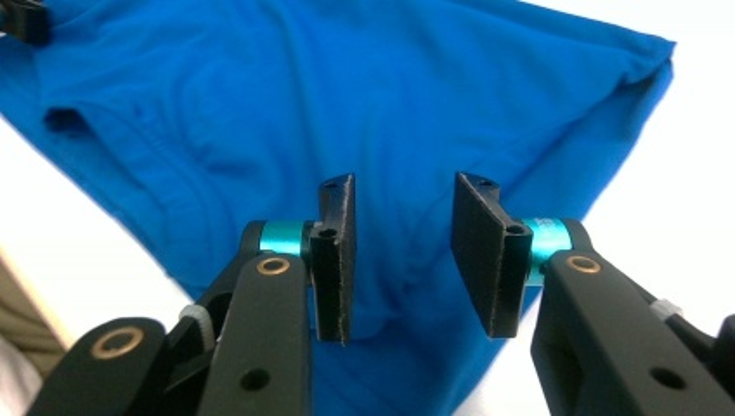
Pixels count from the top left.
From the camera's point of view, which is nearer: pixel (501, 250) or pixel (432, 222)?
I'd say pixel (501, 250).
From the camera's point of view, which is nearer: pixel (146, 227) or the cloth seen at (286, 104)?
I'd say pixel (146, 227).
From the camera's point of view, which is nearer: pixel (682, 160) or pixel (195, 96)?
I'd say pixel (682, 160).
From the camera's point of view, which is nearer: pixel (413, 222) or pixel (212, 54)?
I'd say pixel (413, 222).
